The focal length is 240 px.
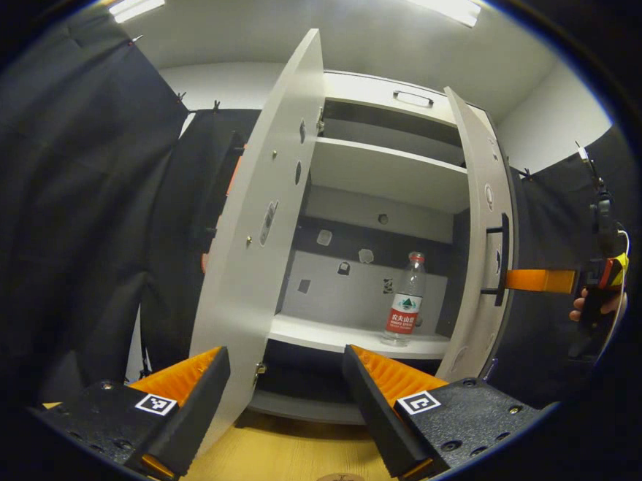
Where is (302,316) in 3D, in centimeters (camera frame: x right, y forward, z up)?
(-4.7, 64.1, -24.9)

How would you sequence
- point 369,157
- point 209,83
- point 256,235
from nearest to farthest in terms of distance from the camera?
1. point 256,235
2. point 369,157
3. point 209,83

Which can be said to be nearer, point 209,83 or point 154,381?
point 154,381

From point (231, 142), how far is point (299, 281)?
2.664 feet

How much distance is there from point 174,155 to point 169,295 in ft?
2.499

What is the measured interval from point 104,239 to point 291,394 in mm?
807

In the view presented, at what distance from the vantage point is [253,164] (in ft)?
0.553

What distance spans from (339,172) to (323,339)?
0.447 m

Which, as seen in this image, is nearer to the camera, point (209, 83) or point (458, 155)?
point (458, 155)

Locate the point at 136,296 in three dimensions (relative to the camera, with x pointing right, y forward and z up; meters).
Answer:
(-0.747, 0.720, -0.277)

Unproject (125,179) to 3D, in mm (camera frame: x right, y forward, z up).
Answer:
(-702, 603, 253)

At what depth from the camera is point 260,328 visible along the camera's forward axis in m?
0.303

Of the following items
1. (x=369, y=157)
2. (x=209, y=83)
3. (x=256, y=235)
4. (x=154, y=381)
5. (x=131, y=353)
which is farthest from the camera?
(x=209, y=83)

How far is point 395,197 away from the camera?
66.9 cm

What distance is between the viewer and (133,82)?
1.433ft

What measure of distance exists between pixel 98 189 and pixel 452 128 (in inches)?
41.88

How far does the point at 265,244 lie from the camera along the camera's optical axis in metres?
0.245

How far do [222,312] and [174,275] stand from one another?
0.903m

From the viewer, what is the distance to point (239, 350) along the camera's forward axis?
0.227 meters

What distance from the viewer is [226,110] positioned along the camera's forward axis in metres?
1.011

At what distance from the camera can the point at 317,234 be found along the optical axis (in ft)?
2.228

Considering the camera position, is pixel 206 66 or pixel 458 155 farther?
pixel 206 66

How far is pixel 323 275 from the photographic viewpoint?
0.660 metres
